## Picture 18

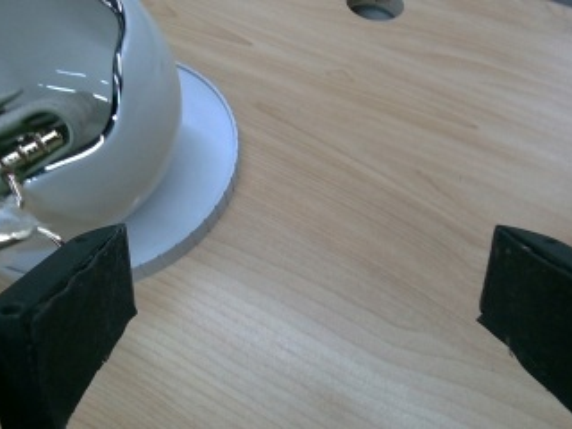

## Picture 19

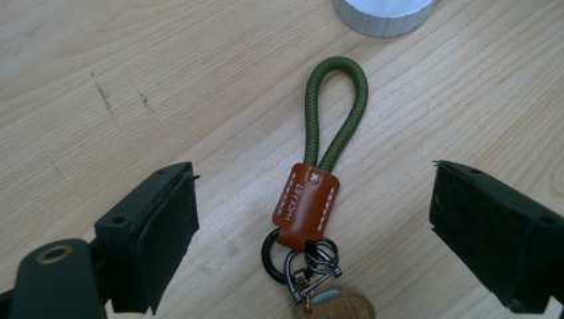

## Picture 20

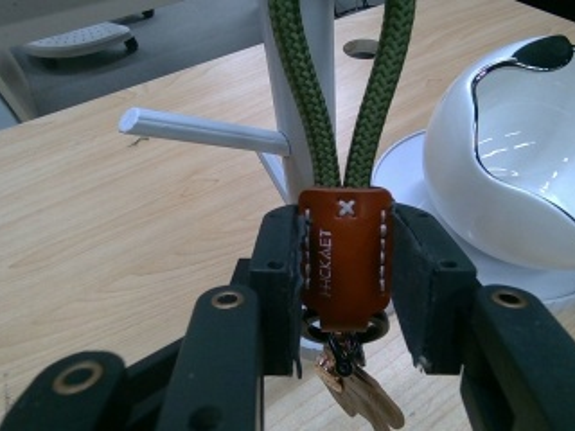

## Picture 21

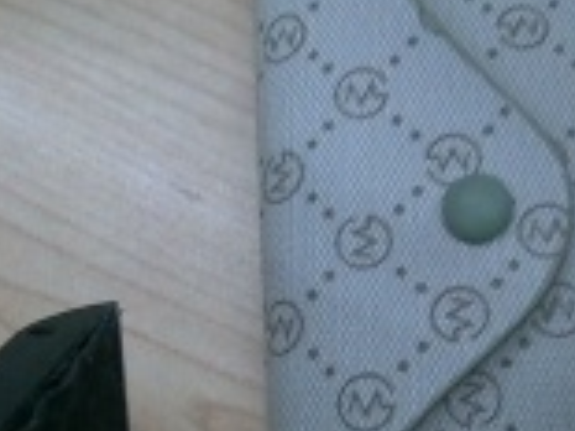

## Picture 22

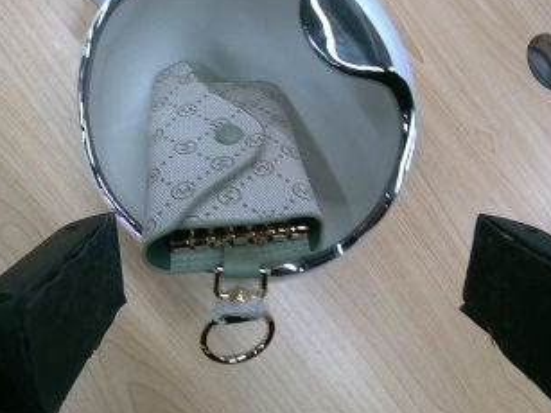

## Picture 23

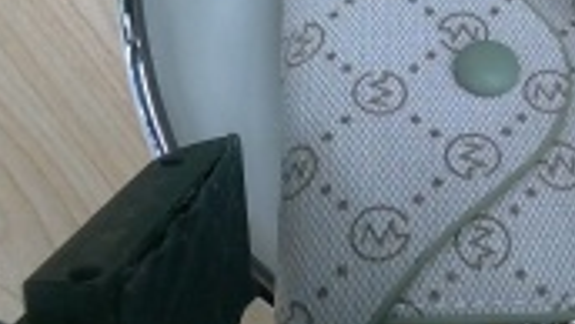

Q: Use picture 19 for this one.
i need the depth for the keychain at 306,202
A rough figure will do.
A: Judging by eye, the keychain at 306,202 is 0.14 meters from the camera.
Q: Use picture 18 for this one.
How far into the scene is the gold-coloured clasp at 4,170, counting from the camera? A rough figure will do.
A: From the lens, the gold-coloured clasp at 4,170 is about 0.12 meters away.
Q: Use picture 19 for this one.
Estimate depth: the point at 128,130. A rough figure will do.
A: The distance from the camera to the point at 128,130 is 0.17 meters.
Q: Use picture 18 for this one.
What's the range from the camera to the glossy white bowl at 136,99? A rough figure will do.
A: The camera sees the glossy white bowl at 136,99 at a depth of 0.14 meters.
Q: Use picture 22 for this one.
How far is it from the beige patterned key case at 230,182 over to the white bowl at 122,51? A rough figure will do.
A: As the crow flies, the beige patterned key case at 230,182 to the white bowl at 122,51 is 0.08 meters.
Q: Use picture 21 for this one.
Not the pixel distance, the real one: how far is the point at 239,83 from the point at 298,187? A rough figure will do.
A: In the real scene, the point at 239,83 and the point at 298,187 are separated by 0.04 meters, point to point.
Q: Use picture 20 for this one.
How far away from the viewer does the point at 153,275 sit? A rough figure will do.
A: Judging by eye, the point at 153,275 is 0.26 meters from the camera.
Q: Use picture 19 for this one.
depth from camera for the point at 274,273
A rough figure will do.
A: The point at 274,273 has a depth from the camera of 0.14 meters.
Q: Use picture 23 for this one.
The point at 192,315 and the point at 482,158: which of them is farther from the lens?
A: Between the point at 192,315 and the point at 482,158, the more distant from the lens is the point at 482,158.
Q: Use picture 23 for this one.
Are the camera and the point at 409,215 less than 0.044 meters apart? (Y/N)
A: N
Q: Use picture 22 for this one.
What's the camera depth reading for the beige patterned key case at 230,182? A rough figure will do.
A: Judging by eye, the beige patterned key case at 230,182 is 0.14 meters from the camera.
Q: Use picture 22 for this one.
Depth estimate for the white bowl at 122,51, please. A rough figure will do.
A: The white bowl at 122,51 appears at a camera distance of 0.17 meters.
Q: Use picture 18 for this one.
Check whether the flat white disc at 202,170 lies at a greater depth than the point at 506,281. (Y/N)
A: Y
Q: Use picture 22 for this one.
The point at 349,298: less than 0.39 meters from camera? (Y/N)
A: Y
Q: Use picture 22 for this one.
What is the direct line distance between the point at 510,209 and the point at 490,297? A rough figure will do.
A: In the real scene, the point at 510,209 and the point at 490,297 are separated by 0.23 meters, point to point.
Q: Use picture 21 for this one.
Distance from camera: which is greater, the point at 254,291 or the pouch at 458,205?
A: Of the point at 254,291 and the pouch at 458,205, the more remote from the camera is the point at 254,291.
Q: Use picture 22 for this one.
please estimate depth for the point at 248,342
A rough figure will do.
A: The picture puts the point at 248,342 at a depth of 0.22 meters.
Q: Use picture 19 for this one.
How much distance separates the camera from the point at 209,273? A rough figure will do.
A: Measured from the camera, the point at 209,273 is 0.14 meters away.
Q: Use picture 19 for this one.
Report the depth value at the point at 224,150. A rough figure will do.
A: The z-distance from the camera to the point at 224,150 is 0.16 meters.
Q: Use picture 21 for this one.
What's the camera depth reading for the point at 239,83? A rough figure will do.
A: From where the picture was taken, the point at 239,83 is about 0.16 meters away.
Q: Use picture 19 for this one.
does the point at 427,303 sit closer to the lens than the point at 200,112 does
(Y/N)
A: Y
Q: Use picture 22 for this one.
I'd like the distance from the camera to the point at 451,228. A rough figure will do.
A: The camera is separated from the point at 451,228 by 0.27 meters.
